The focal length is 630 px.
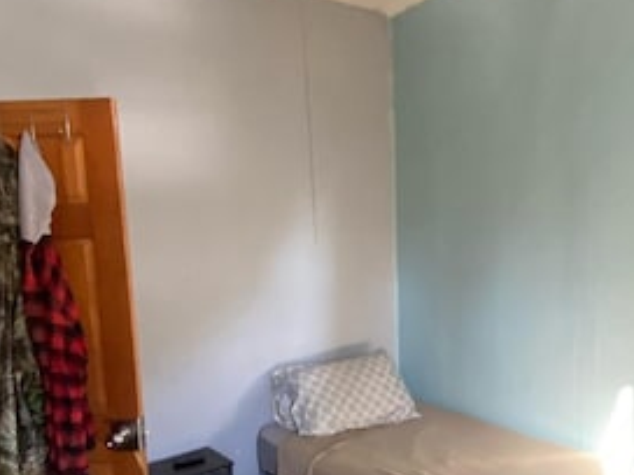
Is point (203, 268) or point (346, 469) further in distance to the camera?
point (203, 268)

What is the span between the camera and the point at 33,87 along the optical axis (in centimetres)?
263

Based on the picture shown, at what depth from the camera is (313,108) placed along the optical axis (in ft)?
10.8

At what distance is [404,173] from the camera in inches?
138

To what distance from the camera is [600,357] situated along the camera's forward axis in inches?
99.0

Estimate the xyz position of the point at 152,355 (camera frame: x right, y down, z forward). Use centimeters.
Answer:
(-70, 53, 283)

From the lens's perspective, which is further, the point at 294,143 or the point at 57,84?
the point at 294,143

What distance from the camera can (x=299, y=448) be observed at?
2776 millimetres

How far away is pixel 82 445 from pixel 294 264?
1.45 meters

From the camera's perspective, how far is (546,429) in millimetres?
2761

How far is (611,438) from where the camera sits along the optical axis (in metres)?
2.46

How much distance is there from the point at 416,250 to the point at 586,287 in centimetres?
108

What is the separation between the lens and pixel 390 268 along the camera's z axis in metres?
3.58

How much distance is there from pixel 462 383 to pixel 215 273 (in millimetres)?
1384

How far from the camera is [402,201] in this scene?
11.6 ft

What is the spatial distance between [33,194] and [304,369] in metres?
1.53

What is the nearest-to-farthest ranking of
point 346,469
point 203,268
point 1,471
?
point 1,471 → point 346,469 → point 203,268

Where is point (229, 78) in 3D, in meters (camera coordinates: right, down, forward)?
(-0.38, -0.71, 3.06)

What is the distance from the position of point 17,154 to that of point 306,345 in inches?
67.0

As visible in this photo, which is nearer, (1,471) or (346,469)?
(1,471)

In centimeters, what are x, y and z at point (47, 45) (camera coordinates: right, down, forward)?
(-101, -72, 265)

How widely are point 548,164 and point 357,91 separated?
45.3 inches

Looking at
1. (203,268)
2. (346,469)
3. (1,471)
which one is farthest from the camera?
(203,268)
